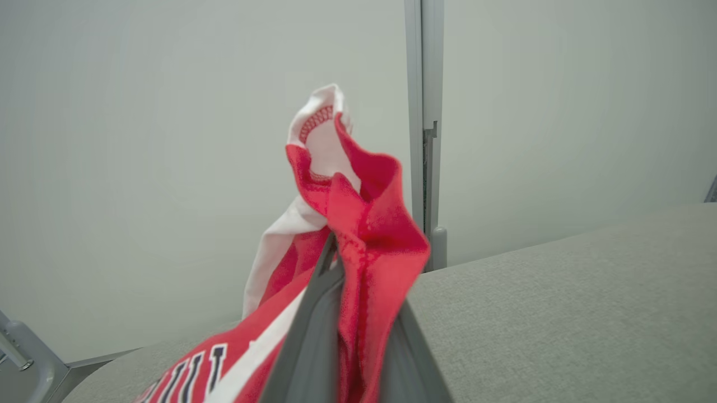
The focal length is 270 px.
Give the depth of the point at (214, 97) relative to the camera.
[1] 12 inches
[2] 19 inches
[2]
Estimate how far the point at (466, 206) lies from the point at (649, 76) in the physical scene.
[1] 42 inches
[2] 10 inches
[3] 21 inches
[3]
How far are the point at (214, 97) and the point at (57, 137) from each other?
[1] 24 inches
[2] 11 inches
[2]
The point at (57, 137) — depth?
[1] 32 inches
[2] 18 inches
[2]
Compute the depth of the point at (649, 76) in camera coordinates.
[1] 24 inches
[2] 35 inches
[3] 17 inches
[1]
